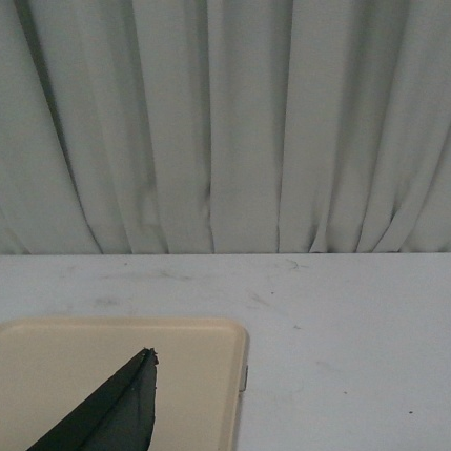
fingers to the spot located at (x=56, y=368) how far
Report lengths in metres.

That's about 0.434 metres.

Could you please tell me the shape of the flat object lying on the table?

Rectangular with rounded corners

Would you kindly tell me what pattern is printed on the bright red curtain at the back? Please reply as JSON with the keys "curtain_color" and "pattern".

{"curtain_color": "pale grey, not bright red", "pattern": "none, it is plain"}

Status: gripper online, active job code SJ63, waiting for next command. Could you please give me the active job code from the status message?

SJ63

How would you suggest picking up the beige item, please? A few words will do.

Grip it gently by its rim

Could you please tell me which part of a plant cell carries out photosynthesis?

The chloroplast

